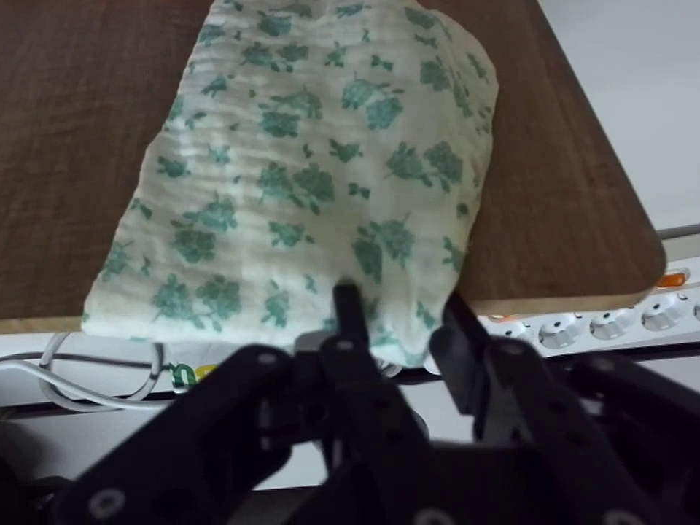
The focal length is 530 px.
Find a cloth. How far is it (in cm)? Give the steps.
Position in the image: (315, 166)
Endpoints: (145, 157), (480, 190)
Size in pixels = sqrt((480 - 145)^2 + (190 - 157)^2) = 337 px
Actual size ≈ 11.7 cm
Distance from the camera = focal length * actual size / size in pixels = 530 * 11.7 / 337 = 18.4 cm
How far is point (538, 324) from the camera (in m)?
0.446
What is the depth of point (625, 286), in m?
0.174
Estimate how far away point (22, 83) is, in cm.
24.7
